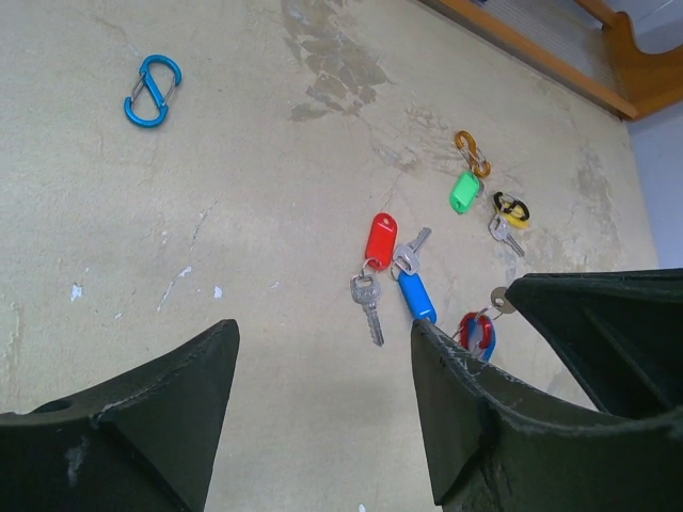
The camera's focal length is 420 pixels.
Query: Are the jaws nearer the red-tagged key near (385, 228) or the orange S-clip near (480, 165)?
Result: The red-tagged key
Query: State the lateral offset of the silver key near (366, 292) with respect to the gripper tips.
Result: 2.3 cm to the right
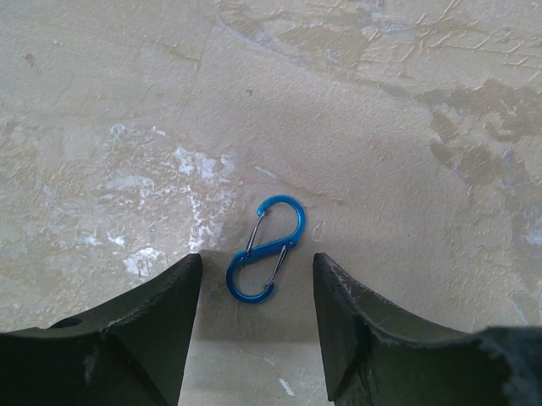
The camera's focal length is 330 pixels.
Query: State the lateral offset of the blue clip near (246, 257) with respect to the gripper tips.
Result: 0.5 cm to the left
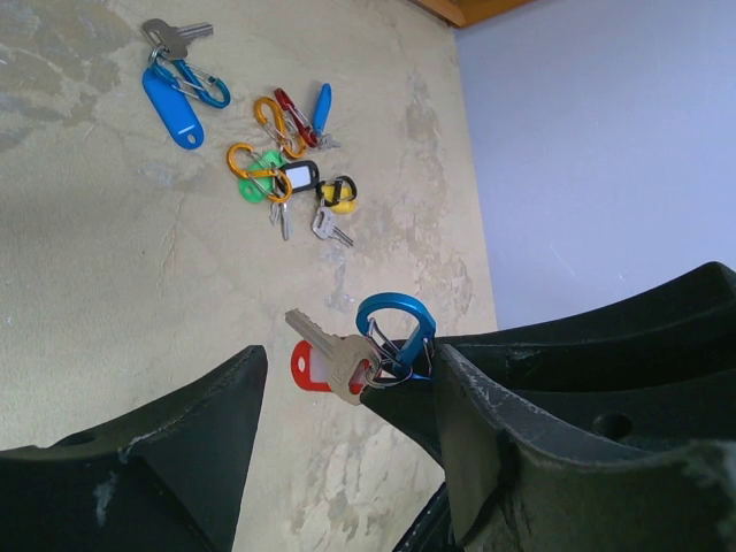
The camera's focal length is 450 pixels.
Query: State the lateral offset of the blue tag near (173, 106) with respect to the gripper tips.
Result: 10.8 cm to the left
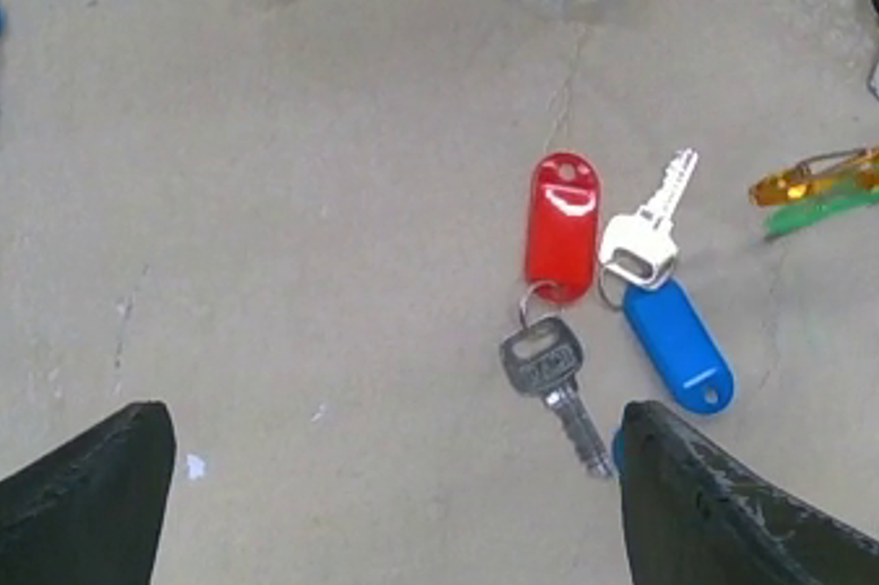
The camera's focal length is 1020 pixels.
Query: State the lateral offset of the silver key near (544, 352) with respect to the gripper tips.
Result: 3.8 cm to the right
